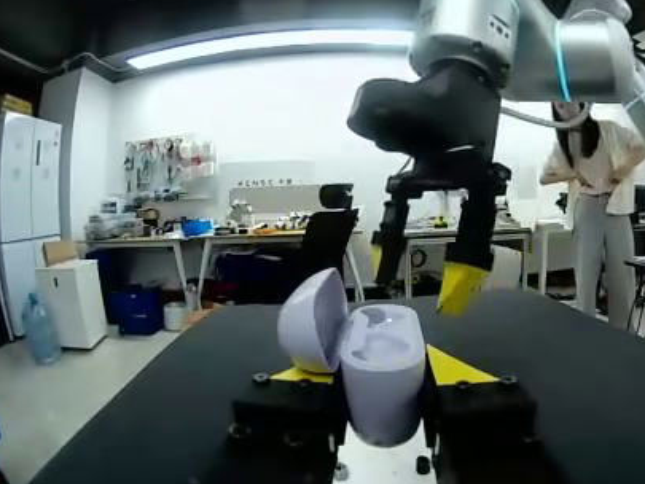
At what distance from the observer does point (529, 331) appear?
0.431 metres

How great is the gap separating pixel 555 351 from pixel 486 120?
33.6 cm

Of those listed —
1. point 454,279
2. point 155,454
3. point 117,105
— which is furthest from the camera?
point 117,105

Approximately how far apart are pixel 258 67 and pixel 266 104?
17.31 inches

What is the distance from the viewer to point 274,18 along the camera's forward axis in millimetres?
2817

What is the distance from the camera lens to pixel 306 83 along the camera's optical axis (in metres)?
3.067

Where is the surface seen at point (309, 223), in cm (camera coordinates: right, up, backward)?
(-7.4, 10.4, -193.2)

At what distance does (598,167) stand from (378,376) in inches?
68.59

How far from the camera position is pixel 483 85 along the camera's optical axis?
22.1 cm

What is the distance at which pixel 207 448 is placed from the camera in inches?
9.80

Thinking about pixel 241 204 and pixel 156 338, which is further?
pixel 241 204

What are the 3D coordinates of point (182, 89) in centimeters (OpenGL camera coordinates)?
(-158.1, 156.9, -313.9)

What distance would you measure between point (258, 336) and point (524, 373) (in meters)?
0.392

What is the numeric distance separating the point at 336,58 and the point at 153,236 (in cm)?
246.3

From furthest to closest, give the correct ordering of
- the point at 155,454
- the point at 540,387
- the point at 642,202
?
the point at 642,202 > the point at 540,387 > the point at 155,454

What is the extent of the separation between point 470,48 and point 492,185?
115 millimetres

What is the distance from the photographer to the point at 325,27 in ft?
8.104

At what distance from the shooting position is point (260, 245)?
9.102ft

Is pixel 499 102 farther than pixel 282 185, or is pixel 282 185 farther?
pixel 282 185

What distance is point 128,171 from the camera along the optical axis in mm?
3204

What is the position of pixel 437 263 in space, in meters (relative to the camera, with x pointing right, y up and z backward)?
(1.044, -0.205, -2.956)

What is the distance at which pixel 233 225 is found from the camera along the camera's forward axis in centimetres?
302.3

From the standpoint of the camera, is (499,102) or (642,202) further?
(642,202)
